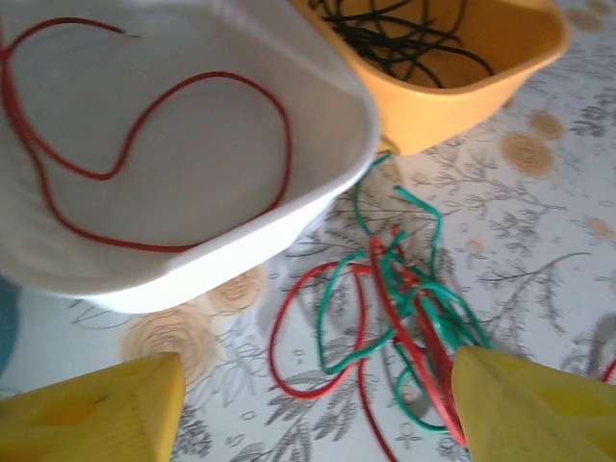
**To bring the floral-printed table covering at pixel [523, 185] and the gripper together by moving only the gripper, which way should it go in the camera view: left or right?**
right

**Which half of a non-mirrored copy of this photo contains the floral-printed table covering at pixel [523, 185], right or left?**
right

